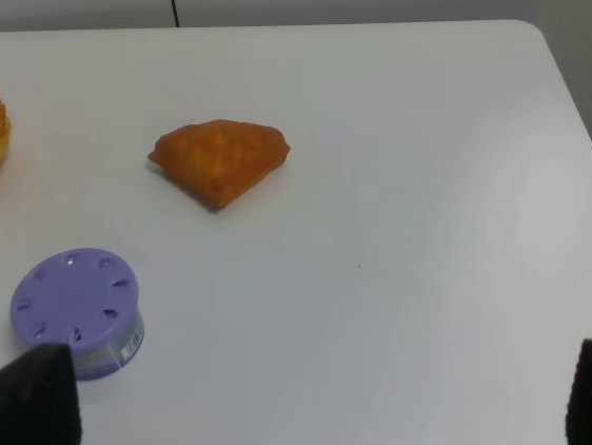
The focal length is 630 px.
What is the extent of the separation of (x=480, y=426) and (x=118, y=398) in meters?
0.23

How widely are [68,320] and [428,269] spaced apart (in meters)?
0.25

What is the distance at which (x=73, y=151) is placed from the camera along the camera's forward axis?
0.58 m

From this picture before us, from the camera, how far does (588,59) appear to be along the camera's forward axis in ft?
2.61

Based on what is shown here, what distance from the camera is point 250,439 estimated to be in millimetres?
397

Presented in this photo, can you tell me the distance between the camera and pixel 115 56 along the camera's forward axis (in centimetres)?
67.2

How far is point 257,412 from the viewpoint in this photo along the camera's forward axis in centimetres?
40.8

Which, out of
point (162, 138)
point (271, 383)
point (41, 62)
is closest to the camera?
point (271, 383)

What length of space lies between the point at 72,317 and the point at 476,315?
269mm

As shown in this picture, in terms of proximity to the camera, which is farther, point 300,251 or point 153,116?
point 153,116

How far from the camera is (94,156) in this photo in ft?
1.88

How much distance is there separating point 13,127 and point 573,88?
671 millimetres

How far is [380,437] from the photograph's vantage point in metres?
0.39

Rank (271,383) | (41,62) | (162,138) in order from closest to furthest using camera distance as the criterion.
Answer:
1. (271,383)
2. (162,138)
3. (41,62)

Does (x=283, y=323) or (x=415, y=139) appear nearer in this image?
(x=283, y=323)

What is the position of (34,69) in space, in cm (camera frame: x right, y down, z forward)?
(-26.7, -15.6, 66.2)

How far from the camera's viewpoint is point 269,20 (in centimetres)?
71.8

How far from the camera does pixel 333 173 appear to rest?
1.795 feet

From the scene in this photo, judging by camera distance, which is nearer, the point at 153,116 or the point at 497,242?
the point at 497,242

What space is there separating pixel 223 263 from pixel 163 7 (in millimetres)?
350

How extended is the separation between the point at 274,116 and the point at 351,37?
0.483ft

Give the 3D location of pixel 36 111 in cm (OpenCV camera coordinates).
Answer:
(-24.7, -10.6, 61.7)

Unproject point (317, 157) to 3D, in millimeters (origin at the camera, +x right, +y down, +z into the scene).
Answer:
(19, -57, 561)
